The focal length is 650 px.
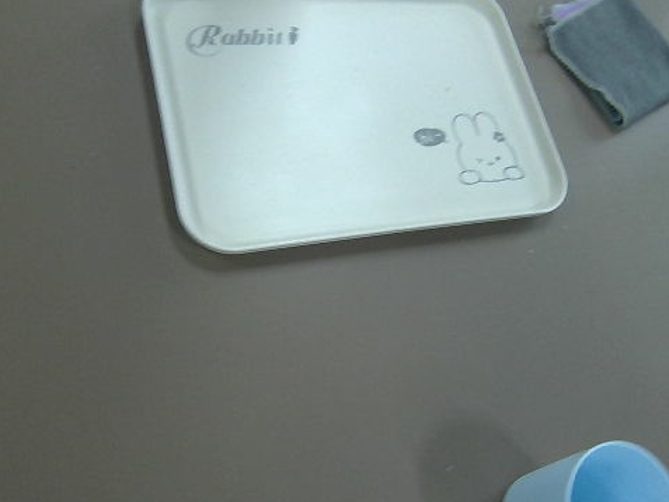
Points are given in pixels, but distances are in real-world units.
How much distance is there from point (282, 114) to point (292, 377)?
193mm

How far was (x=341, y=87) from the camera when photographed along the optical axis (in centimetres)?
50.4

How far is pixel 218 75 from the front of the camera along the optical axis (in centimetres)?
47.4

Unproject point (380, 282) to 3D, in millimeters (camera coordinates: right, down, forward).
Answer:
(32, 22, 449)

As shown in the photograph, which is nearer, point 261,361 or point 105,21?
point 261,361

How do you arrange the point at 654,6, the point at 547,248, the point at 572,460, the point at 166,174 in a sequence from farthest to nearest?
the point at 654,6 > the point at 547,248 > the point at 166,174 > the point at 572,460

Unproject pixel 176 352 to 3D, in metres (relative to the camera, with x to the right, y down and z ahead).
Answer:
(-0.094, 0.061, 0.386)

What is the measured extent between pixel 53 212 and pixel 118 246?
0.04 m

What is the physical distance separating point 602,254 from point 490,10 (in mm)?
239

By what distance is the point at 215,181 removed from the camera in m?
0.44

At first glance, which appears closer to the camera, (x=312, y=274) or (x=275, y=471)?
(x=275, y=471)

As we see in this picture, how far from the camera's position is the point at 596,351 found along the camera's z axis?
1.581 ft

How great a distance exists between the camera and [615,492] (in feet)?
1.27

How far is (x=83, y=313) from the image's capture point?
37.9 centimetres

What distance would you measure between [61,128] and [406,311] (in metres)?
0.26

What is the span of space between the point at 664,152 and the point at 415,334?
32.1 centimetres

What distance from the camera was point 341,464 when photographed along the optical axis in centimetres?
39.0

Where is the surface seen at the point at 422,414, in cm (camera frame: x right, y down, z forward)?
(5.7, 10.6, 41.9)

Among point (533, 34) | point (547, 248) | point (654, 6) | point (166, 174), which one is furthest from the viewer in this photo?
point (654, 6)

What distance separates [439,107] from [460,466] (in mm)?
277

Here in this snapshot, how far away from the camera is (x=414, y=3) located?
1.852 feet

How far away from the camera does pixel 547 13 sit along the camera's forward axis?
0.62m

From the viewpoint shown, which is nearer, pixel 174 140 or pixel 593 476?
pixel 593 476
